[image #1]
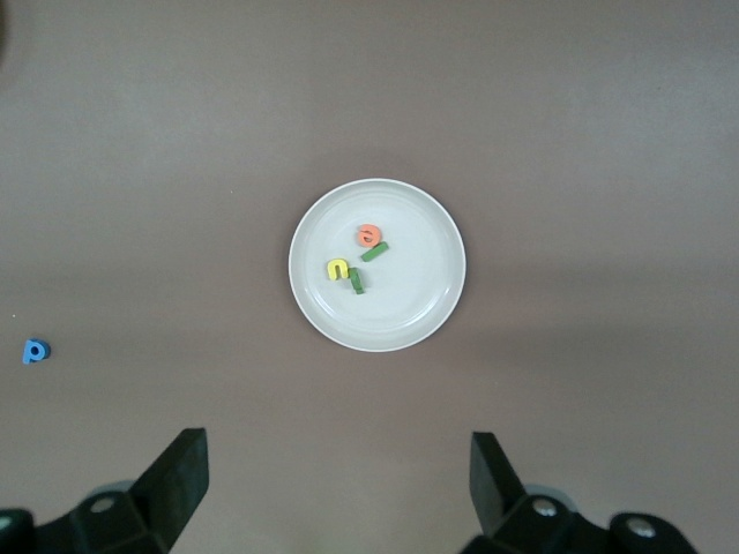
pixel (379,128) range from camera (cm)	49
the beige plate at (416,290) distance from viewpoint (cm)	53
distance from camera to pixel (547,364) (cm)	54
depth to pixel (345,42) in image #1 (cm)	48
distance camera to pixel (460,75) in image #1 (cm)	48
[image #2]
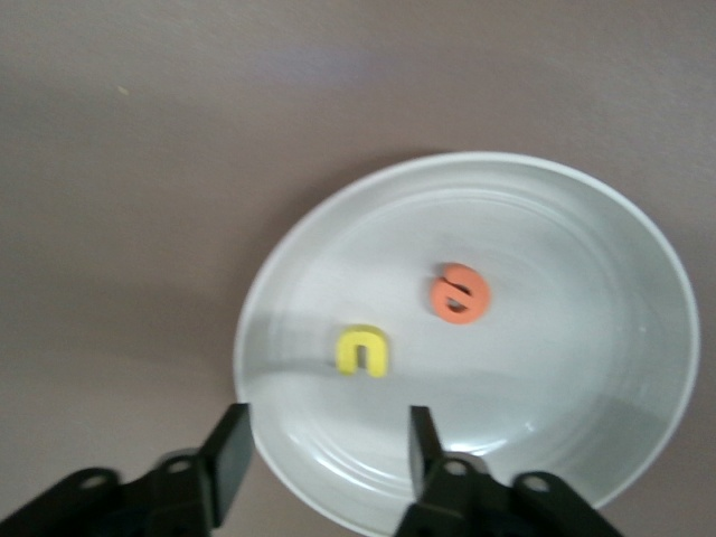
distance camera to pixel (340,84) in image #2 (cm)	17
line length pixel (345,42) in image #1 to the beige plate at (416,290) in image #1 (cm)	28
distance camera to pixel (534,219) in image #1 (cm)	51
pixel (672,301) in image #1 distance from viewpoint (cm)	52
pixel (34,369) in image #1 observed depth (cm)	57
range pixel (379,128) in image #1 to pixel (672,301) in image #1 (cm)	40
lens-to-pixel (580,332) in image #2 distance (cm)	20
